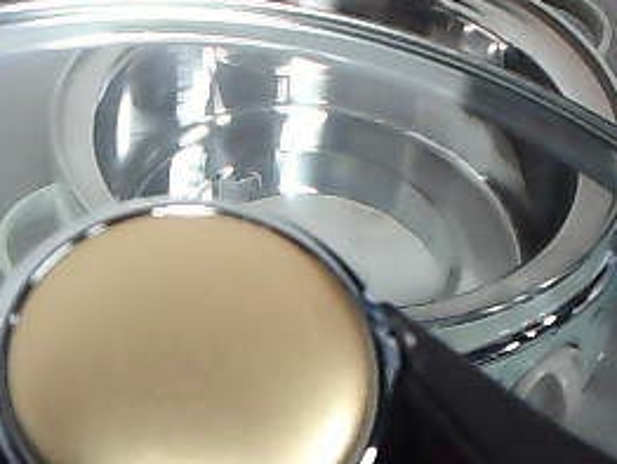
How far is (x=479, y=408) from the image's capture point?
0.106 meters

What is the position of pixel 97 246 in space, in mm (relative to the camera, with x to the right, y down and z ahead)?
(-22, 2, 110)

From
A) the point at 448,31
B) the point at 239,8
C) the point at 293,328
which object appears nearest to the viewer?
the point at 293,328

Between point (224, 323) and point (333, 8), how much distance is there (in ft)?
1.413

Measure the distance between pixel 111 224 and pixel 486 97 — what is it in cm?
10.1

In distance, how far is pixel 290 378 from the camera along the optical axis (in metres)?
0.101

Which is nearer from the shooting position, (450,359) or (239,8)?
(450,359)

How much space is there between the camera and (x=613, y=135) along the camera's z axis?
0.609ft

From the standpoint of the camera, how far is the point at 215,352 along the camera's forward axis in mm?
102

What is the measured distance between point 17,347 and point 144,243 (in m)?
0.017

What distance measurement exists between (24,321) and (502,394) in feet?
0.155

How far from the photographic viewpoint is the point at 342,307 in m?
0.107

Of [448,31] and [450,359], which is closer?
[450,359]

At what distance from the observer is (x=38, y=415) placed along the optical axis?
96 mm

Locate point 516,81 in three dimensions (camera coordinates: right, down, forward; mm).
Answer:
(37, -27, 194)

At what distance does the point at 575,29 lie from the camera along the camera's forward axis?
50.1cm

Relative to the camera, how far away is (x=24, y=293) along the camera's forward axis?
0.345ft

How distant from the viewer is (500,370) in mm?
325

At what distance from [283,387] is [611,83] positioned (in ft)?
1.329

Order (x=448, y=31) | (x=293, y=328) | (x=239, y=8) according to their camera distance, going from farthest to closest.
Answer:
(x=448, y=31) → (x=239, y=8) → (x=293, y=328)

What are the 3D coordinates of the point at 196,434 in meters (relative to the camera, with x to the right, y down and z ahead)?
(-0.010, 0.018, 0.096)
